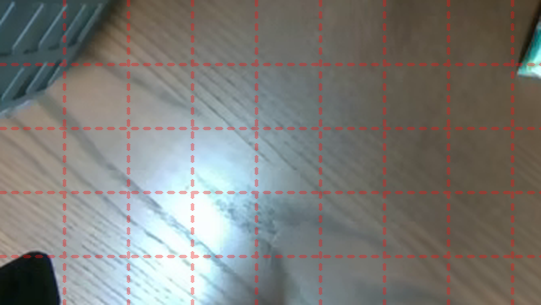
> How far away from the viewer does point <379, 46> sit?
Somewhere near 31.2 centimeters.
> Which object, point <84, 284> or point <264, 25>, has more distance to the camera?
Point <84, 284>, by depth.
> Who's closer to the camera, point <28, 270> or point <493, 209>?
Point <28, 270>, it seems.
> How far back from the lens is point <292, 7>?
Its depth is about 31.4 centimeters.
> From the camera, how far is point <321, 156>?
That's 33.0 centimeters.
